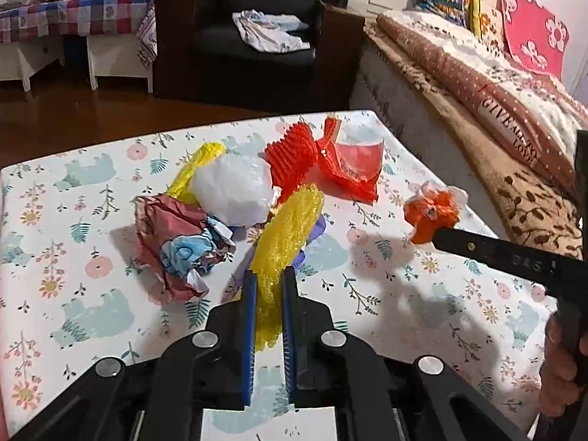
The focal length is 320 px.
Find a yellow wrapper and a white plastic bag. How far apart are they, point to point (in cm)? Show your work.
Yellow wrapper: pixel (285, 235), depth ≈ 15.0 cm
White plastic bag: pixel (234, 186), depth ≈ 22.8 cm
Difference in the image plane ≈ 4.2 cm
Depth difference = 22.8 - 15.0 = 7.8 cm
Total distance = sqrt(difference in the image plane^2 + depth difference^2) = sqrt(4.2^2 + 7.8^2) = 8.9 cm
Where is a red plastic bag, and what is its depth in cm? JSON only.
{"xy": [350, 154], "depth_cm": 37.7}
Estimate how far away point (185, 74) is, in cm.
135.9
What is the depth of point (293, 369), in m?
0.072
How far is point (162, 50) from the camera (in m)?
1.278
